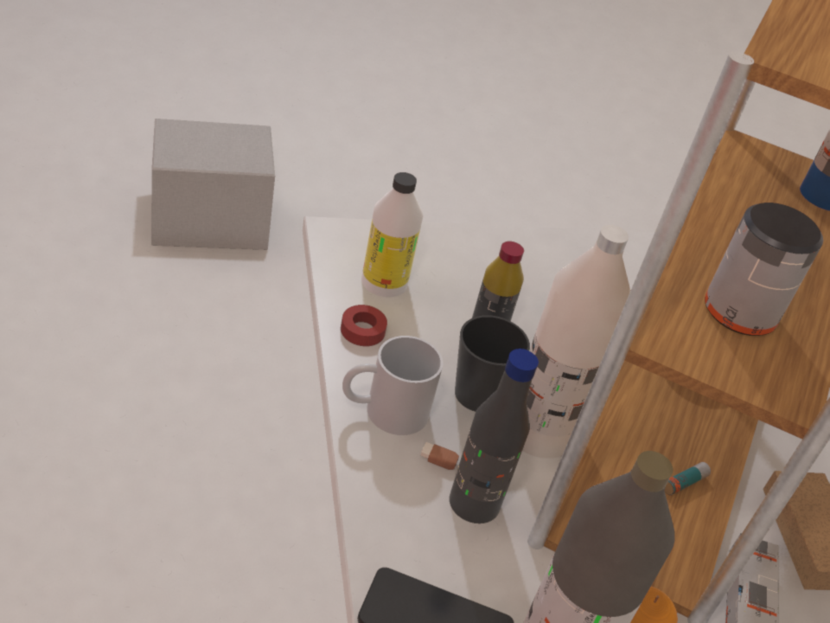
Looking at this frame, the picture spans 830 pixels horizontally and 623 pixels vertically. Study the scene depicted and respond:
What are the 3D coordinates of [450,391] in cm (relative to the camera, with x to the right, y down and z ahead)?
(4.5, 10.1, 129.4)

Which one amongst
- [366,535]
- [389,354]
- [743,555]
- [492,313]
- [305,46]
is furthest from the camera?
[305,46]

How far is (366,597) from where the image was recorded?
104.4 centimetres

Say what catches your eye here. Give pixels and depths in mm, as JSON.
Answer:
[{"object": "cup", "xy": [488, 346], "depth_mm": 1289}, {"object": "battery", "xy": [687, 478], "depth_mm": 1211}]

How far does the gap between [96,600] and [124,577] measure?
65 mm

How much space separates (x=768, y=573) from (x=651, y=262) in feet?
1.488

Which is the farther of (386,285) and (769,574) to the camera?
(386,285)

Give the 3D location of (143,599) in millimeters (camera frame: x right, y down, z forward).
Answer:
(-482, 511, 1821)

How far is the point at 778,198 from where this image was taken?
1182 mm

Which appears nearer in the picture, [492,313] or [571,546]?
[571,546]

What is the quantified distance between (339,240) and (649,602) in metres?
0.689

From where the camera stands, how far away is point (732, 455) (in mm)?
1277

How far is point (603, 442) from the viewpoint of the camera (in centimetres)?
125.5

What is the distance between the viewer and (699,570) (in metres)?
1.135

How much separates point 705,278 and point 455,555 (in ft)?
1.302

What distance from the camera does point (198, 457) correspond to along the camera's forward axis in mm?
2074

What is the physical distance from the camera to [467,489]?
3.668 feet

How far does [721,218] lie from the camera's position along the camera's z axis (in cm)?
112.9
